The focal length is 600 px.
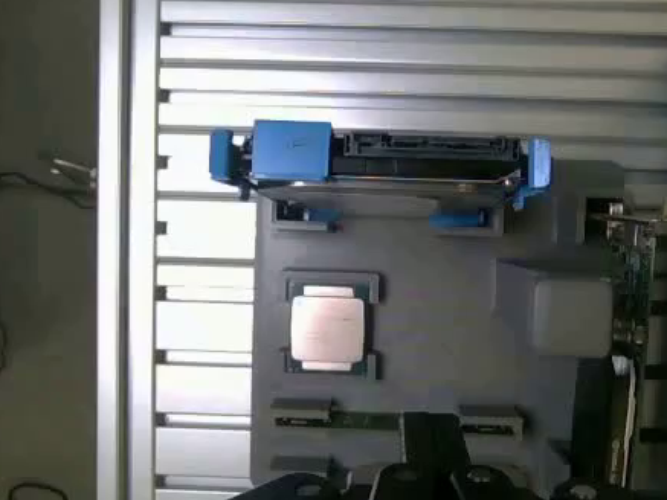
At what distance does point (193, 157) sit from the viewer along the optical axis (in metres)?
0.376

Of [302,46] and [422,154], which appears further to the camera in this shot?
[302,46]

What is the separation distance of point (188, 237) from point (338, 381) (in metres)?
0.127

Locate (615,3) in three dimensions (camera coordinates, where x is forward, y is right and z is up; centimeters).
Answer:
(34.6, 16.7, 14.6)

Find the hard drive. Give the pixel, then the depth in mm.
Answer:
(382, 159), 207 mm

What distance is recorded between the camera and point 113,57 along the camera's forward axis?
0.375 metres

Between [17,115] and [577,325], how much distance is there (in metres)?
1.290

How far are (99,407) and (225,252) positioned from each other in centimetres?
12.6

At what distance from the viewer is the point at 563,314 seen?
212 mm

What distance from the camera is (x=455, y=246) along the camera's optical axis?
1.148 feet

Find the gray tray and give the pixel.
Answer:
[428,273]

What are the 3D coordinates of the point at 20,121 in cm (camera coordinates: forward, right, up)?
(124.3, -62.1, 25.6)

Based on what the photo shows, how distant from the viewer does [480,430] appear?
0.334m

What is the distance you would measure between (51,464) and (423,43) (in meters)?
1.258

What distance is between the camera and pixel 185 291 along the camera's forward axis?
380mm

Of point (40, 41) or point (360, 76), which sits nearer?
point (360, 76)

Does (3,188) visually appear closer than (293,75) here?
No

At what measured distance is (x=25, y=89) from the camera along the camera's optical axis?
48.83 inches

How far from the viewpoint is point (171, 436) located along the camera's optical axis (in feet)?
1.246
